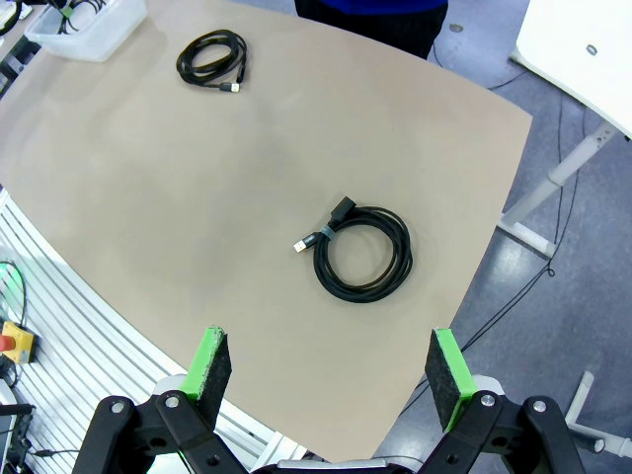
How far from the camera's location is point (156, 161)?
0.524 meters

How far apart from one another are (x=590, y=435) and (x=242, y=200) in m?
1.372

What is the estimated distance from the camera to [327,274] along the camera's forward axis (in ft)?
1.432

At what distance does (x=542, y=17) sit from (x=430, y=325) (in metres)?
0.730

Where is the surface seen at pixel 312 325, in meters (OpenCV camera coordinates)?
(-0.007, 0.100, 0.438)

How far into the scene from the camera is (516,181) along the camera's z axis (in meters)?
1.396

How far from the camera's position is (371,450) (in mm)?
389

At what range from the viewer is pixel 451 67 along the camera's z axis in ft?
5.176

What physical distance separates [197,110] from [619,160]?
198.1cm

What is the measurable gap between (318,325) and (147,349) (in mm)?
360

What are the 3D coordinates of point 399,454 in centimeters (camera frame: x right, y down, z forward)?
(30.8, 79.1, 116.7)

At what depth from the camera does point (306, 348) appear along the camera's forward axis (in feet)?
1.414

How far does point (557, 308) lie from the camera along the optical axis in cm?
122.0

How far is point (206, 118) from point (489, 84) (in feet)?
5.150

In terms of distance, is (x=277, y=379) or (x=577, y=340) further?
(x=577, y=340)

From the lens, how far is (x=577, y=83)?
0.518 m

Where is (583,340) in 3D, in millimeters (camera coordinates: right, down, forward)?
(1113, 398, 1170)

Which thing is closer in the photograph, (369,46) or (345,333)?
(345,333)

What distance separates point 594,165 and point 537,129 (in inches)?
14.12

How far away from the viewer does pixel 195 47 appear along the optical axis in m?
0.574

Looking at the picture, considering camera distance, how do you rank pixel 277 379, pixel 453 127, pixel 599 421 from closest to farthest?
pixel 277 379 → pixel 453 127 → pixel 599 421

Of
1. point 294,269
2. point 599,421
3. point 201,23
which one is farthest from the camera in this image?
point 599,421

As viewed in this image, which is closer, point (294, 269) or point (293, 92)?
point (294, 269)
